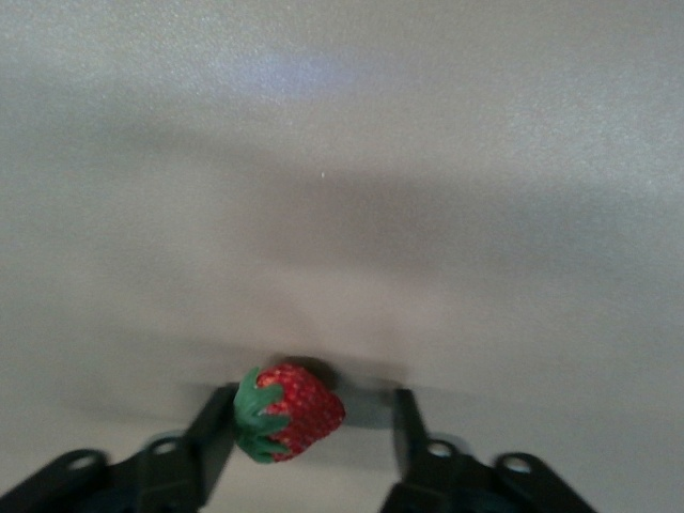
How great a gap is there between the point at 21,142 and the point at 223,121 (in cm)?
6.3

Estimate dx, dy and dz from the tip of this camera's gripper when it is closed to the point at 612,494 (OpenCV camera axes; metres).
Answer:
(0.118, 0.035, 0.001)

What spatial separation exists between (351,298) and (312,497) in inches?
3.42

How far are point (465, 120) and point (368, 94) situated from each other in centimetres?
3.0

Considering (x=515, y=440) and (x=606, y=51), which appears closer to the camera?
(x=606, y=51)

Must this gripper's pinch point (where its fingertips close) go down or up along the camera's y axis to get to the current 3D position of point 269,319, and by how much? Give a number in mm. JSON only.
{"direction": "up", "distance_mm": 39}

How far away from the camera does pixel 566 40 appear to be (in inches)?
4.65

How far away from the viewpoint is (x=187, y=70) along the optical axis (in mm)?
120

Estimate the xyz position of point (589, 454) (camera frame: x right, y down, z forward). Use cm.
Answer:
(9.5, 7.6, 15.9)

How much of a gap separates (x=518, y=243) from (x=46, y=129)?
152 millimetres

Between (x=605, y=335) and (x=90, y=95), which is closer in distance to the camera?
(x=90, y=95)

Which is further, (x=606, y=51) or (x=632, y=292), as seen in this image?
(x=632, y=292)

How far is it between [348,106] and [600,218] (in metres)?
0.088

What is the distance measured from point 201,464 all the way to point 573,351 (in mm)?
129

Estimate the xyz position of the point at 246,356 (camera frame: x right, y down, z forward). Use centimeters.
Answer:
(-3.5, 3.5, 14.6)

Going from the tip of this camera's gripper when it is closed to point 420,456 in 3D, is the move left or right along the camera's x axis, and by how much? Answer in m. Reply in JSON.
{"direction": "right", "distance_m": 0.031}

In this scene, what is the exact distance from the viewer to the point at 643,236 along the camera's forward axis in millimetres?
135

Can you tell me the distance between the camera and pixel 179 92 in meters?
0.121

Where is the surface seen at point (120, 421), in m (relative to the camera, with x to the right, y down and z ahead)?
(-0.084, 0.061, 0.154)

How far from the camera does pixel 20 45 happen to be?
11.8 cm

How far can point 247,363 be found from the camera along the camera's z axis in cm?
14.7

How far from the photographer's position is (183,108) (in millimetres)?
123

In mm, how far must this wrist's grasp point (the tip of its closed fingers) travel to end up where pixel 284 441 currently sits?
37

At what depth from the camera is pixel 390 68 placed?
12.0 cm

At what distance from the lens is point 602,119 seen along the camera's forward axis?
124 mm
